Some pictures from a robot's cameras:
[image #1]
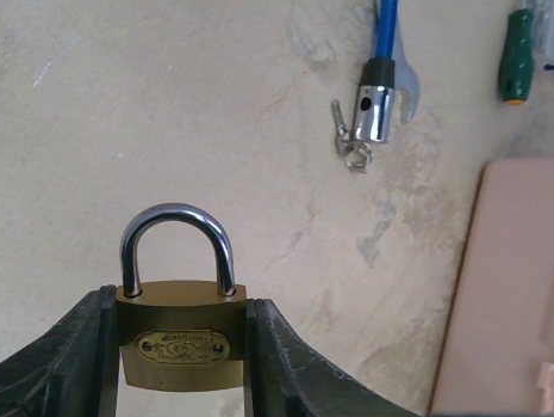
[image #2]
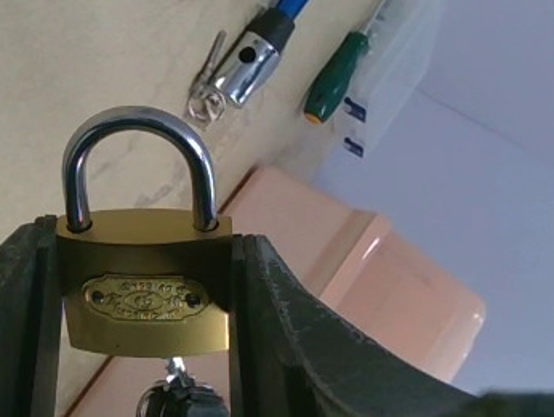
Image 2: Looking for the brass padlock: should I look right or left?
Left.
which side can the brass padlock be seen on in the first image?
Left.
